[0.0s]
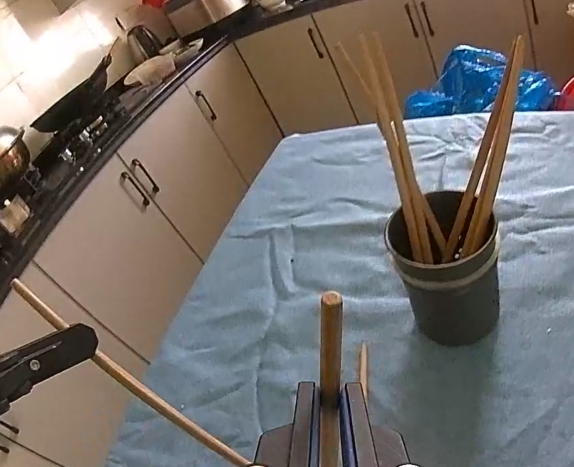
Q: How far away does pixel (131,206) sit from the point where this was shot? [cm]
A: Roughly 113 cm
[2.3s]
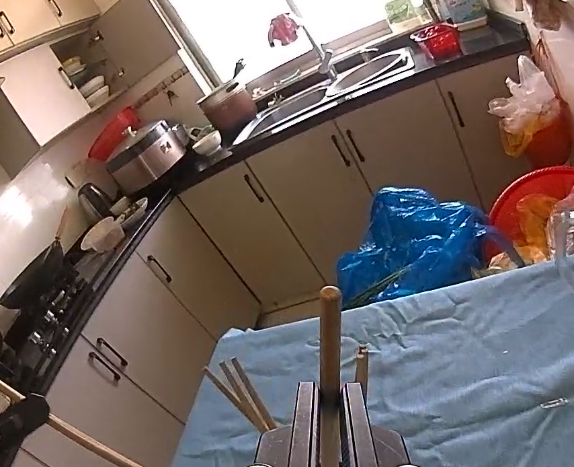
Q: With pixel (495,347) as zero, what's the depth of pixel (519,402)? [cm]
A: Roughly -7 cm
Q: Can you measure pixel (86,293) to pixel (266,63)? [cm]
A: Roughly 136 cm
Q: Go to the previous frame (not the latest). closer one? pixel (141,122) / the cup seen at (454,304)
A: The cup seen at (454,304)
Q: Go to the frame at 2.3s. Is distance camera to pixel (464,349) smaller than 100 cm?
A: Yes
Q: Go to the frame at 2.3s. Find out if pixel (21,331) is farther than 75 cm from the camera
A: Yes
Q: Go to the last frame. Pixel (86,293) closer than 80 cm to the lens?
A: No
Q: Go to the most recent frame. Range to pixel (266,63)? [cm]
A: Roughly 192 cm
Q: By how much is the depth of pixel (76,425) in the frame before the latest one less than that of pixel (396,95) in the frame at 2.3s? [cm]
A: 37 cm
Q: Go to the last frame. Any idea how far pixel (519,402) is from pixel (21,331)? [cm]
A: Roughly 150 cm
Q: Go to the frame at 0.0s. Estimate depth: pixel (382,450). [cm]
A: Roughly 8 cm
